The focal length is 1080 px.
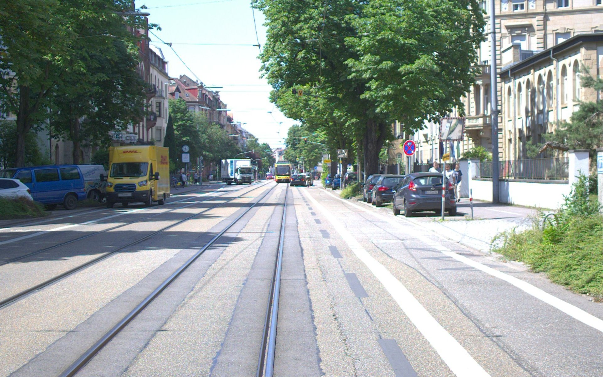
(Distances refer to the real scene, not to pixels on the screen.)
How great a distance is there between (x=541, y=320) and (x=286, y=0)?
45.3 meters

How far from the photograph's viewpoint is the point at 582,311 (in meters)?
11.9

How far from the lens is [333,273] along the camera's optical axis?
15.9m

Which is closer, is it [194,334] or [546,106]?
[194,334]

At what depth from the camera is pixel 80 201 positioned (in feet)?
152

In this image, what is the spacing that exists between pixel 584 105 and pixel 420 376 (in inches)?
1973

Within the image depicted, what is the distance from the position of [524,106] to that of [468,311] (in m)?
59.5

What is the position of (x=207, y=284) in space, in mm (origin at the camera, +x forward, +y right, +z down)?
(14265, -1221, 1318)

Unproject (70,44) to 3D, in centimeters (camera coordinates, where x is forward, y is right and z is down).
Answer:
(4529, -965, -587)

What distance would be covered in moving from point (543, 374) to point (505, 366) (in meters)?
0.31

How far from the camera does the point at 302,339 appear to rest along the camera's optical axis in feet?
31.6

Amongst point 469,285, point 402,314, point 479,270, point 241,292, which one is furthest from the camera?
point 479,270

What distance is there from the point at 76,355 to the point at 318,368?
207cm

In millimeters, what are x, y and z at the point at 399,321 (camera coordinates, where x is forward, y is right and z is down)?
(10841, 1012, 1369)

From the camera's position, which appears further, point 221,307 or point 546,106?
point 546,106

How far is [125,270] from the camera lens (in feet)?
53.6

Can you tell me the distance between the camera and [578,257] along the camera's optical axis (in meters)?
15.2

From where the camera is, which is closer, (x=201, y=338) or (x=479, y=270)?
(x=201, y=338)

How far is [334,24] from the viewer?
58440 mm

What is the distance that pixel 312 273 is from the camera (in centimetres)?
1583

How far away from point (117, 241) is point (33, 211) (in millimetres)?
15108

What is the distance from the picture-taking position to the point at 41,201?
125 feet

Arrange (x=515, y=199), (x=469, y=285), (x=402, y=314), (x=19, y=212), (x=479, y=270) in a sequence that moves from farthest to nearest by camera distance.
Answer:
(x=515, y=199) > (x=19, y=212) > (x=479, y=270) > (x=469, y=285) > (x=402, y=314)
